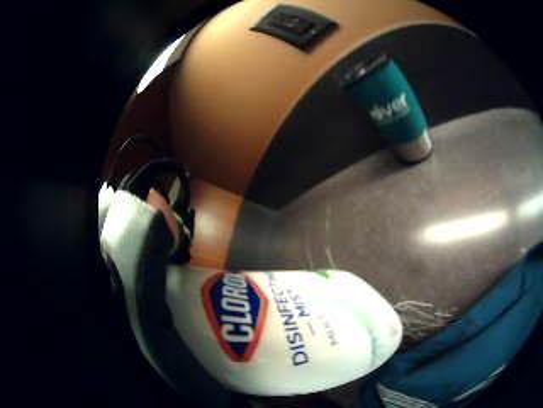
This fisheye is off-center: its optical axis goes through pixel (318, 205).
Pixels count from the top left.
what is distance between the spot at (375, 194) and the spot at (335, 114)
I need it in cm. About 20.3 cm.
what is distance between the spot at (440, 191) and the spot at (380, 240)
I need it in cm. About 13.8 cm.
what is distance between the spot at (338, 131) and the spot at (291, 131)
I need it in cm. About 12.8 cm.
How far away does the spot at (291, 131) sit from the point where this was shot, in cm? About 33.7 cm.
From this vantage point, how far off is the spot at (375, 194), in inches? About 11.3 in.
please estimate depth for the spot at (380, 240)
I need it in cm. About 23.5 cm.
